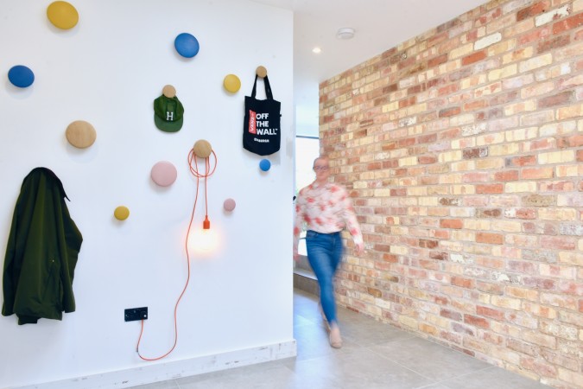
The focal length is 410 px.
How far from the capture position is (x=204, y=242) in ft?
8.07

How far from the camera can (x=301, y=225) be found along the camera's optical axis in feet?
9.82

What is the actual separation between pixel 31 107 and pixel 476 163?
261cm

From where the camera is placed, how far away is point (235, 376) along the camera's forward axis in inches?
93.3

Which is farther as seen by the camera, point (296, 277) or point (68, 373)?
point (296, 277)

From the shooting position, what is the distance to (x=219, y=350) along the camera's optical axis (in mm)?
2490

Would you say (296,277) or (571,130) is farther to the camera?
(296,277)

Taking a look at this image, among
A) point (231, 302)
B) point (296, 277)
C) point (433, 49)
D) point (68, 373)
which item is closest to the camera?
point (68, 373)

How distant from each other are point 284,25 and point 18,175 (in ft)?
5.95

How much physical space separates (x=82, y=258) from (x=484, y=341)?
96.3 inches

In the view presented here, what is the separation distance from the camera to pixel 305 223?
2.99 meters

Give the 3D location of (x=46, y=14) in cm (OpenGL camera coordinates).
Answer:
(-125, 92, -209)

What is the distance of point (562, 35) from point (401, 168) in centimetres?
138

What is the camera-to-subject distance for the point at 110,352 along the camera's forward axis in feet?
7.25

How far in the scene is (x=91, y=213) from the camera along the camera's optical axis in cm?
218

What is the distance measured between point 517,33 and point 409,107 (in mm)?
918

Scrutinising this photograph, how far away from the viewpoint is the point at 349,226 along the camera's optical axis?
9.22ft

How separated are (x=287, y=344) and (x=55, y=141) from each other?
1.81m

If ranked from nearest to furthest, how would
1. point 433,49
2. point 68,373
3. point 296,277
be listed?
point 68,373
point 433,49
point 296,277

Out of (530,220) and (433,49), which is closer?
(530,220)

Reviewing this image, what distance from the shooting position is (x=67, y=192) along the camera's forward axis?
213 centimetres

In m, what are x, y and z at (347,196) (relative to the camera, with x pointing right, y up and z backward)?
(0.39, -0.02, -2.86)

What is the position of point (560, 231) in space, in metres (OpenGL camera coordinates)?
(1.47, -0.20, -2.24)
